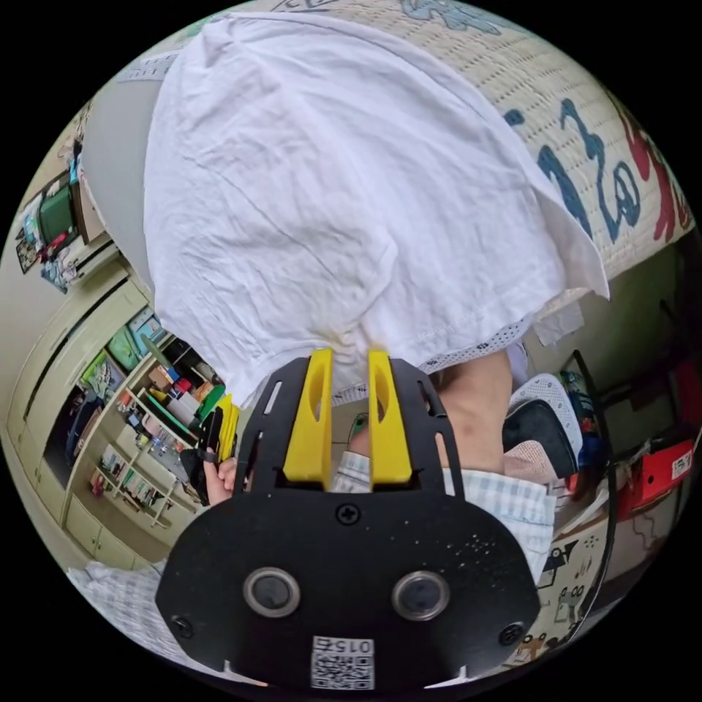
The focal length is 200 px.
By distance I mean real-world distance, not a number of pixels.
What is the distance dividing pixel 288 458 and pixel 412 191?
14.3 centimetres

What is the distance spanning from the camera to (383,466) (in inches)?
2.45

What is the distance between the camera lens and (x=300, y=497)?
4.8 centimetres

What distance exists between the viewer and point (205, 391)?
8.103 ft

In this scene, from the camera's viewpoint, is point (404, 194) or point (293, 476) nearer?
point (293, 476)

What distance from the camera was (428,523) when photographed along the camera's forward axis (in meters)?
0.04

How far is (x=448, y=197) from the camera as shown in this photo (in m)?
0.09

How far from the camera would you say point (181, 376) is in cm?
227.6

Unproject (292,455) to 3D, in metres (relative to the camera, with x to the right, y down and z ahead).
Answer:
(-0.021, 0.035, 0.065)

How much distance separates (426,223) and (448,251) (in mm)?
22

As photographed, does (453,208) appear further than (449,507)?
Yes

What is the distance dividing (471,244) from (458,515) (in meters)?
0.13

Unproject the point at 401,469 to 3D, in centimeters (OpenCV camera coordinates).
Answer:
(1.6, 3.8, 6.1)

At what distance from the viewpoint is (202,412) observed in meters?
2.31

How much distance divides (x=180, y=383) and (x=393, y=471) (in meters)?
3.24

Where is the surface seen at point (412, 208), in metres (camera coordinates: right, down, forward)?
(0.035, -0.086, 0.099)

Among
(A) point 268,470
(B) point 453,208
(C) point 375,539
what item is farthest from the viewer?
(B) point 453,208

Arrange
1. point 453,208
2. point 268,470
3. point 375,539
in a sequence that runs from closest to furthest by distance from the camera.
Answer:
point 375,539 < point 268,470 < point 453,208

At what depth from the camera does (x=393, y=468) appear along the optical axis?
0.202ft

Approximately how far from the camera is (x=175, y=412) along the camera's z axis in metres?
2.10

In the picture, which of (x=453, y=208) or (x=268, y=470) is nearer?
(x=268, y=470)

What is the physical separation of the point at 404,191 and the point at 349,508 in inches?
5.79
